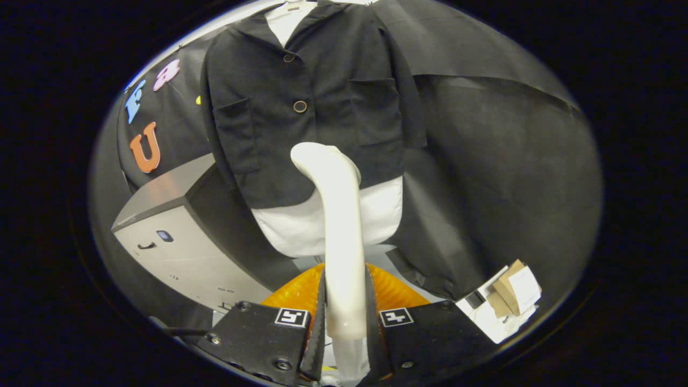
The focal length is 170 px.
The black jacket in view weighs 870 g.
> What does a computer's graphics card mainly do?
It mainly renders the images and video that appear on the screen.
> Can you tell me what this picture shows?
A gripper holds a long white object with a bent end in front of a black jacket, seen through a wide-angle lens.
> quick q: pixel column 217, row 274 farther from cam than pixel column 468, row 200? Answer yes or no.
no
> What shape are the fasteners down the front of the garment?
Round
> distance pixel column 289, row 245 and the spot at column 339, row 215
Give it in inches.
12.1 inches or so.
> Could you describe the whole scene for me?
A black jacket with a white lower section is spread out against dark fabric, and a gripper in the foreground holds a long white object with a bent tip. Colorful letters are at the upper left, with a gray and black boxy machine below them. Some white and brown items sit at the lower right, and the round lens view is surrounded by black.
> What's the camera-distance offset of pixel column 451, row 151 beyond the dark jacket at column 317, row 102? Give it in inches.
11.5 inches behind.
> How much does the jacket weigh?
The jacket weighs 870 g.
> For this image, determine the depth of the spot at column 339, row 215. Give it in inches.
Its depth is about 5.3 inches.
